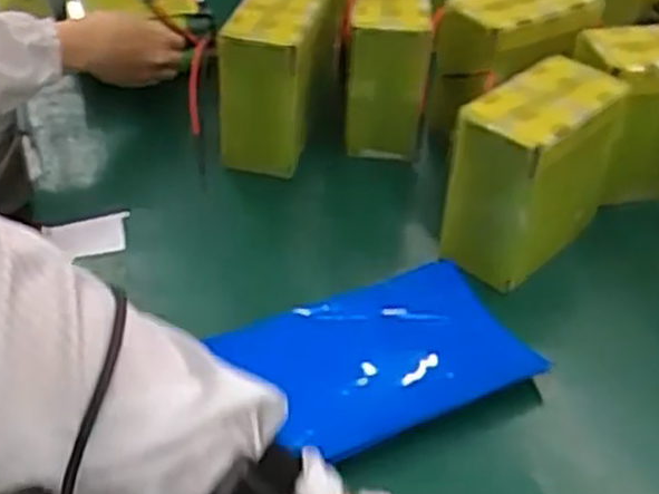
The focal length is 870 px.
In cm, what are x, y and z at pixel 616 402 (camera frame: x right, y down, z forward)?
(20.9, 11.3, 67.0)

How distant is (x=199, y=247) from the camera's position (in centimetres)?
78.4

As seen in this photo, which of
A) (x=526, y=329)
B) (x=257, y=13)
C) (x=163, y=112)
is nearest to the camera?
(x=526, y=329)

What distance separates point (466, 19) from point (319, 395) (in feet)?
1.298

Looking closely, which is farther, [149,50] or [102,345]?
[149,50]

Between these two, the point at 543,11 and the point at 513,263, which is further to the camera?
the point at 543,11

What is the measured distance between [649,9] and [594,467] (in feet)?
1.573

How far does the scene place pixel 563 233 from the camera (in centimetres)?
75.1

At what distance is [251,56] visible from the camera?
0.763 meters

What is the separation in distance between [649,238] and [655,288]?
61 mm

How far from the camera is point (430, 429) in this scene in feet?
2.007

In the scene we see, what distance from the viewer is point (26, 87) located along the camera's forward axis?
748mm

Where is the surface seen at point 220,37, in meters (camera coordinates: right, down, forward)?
(-0.098, -0.189, 0.767)

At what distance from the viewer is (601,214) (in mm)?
800

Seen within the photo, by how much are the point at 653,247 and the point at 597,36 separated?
0.194 m

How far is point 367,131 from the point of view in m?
0.856

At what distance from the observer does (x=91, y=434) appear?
0.347 meters

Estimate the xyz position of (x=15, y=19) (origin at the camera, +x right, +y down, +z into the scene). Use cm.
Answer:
(-28.5, -20.6, 75.6)

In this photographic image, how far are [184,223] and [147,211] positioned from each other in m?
0.038

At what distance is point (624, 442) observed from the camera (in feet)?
2.123

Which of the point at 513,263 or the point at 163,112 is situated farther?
the point at 163,112

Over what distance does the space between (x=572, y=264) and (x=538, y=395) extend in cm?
14.5

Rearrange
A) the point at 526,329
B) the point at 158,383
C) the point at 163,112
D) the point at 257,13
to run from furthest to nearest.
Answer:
the point at 163,112 → the point at 257,13 → the point at 526,329 → the point at 158,383
